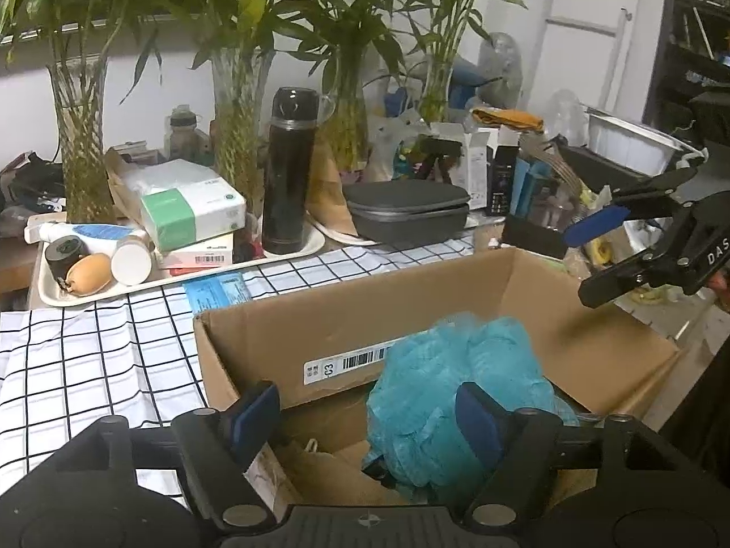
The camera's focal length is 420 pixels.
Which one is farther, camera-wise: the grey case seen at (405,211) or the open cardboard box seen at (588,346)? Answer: the grey case
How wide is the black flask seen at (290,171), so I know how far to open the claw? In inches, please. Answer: 2.4 in
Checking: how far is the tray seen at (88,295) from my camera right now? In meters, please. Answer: 0.444 m
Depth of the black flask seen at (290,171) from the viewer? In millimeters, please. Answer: 555 mm
